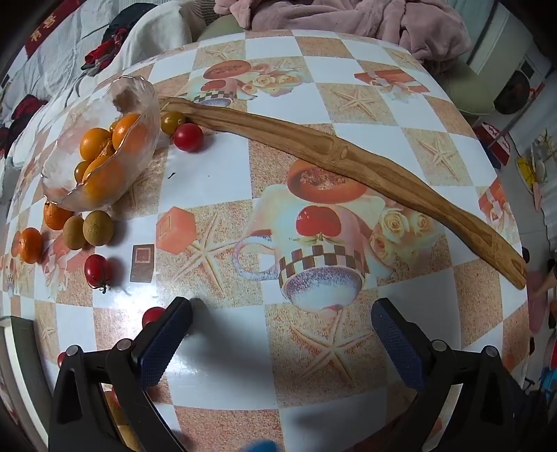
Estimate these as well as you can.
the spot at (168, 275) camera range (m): 0.12
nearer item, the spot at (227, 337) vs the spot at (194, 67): spot at (227, 337)
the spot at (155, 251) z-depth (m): 0.12
